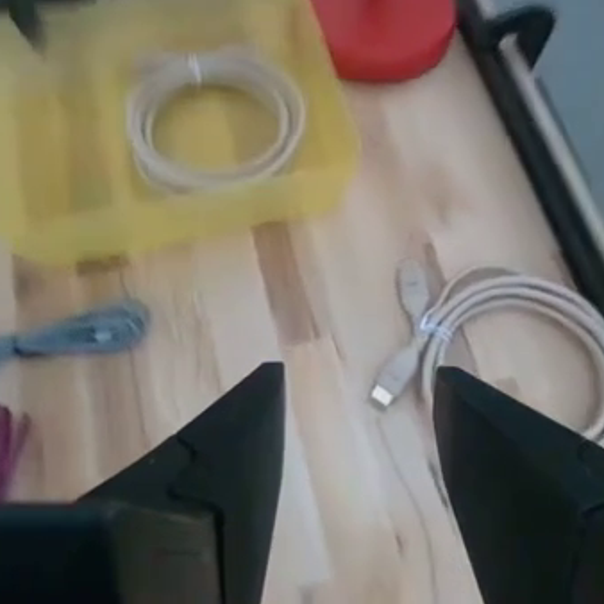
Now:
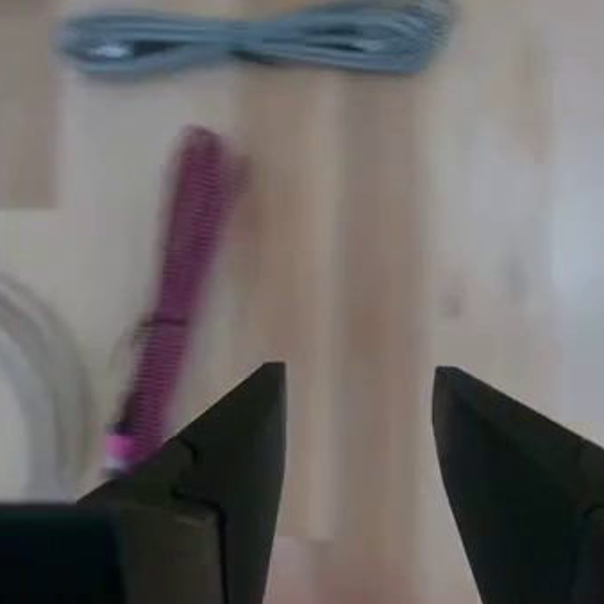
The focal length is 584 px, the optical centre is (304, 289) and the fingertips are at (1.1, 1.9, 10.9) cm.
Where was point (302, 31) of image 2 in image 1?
[60, 334]
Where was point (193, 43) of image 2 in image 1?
out of view
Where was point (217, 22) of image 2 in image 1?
[2, 336]
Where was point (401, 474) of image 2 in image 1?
out of view
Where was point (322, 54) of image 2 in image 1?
[74, 346]
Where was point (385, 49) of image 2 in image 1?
[111, 337]
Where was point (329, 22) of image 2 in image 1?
[77, 326]
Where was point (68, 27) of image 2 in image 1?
out of view
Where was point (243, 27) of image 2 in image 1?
[21, 337]
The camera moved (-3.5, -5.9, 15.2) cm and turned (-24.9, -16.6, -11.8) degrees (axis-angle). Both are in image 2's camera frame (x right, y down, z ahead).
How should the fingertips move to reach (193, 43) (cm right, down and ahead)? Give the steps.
Same point in image 1: out of view, so can't triangulate
Depth by eye ≈ 25.1 cm
Right of the camera = (x - centre x) × depth / focal length = (193 - 304) × 25.1 / 584 = -4.8 cm
Down from the camera = (y - centre y) × depth / focal length = (43 - 289) × 25.1 / 584 = -10.6 cm
From the fingertips = (right, down, depth) - fingertips = (-4.8, -10.6, 25.1) - (1.1, 1.9, 10.9) = (-5.9, -12.5, 14.2) cm
Between the fingers? no
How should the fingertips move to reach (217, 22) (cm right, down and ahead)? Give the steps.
Same point in image 1: (2, 336)
Lens distortion: small, but the parallax is too slight for a reliable depth
Depth by eye ≈ 25.0 cm
Right of the camera = (x - centre x) × depth / focal length = (217 - 304) × 25.0 / 584 = -3.7 cm
Down from the camera = (y - centre y) × depth / focal length = (22 - 289) × 25.0 / 584 = -11.4 cm
From the fingertips = (right, down, depth) - fingertips = (-3.7, -11.4, 25.0) - (1.1, 1.9, 10.9) = (-4.8, -13.3, 14.1) cm
Between the fingers? no
